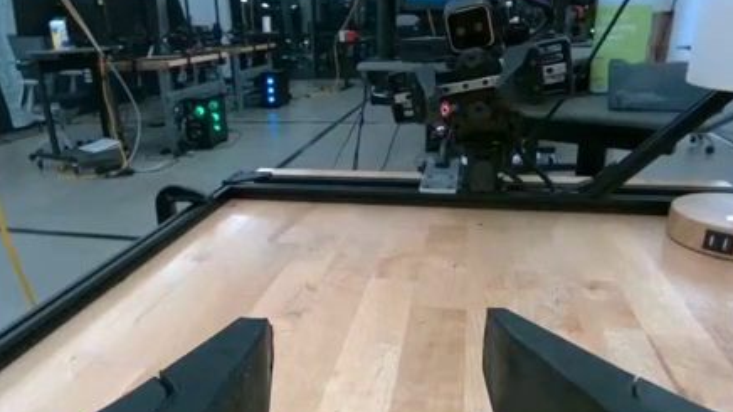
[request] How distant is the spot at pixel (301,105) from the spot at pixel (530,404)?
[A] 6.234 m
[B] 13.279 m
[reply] [A]
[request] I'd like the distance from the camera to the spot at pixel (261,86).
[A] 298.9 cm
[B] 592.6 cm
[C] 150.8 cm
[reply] [B]
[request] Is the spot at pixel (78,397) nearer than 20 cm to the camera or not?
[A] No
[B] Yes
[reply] [A]
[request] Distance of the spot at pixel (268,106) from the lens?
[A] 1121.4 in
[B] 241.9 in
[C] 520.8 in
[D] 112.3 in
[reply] [B]
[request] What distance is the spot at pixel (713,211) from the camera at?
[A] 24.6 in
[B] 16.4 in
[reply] [A]
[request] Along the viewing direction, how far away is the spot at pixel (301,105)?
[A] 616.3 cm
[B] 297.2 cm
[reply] [A]
